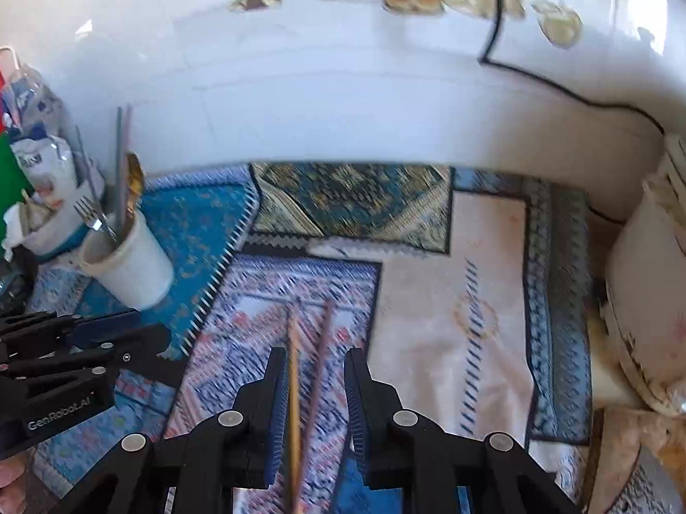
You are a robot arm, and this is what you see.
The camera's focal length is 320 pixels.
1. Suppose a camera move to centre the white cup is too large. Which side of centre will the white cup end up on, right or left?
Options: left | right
right
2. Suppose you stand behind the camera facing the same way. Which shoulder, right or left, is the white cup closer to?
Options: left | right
left
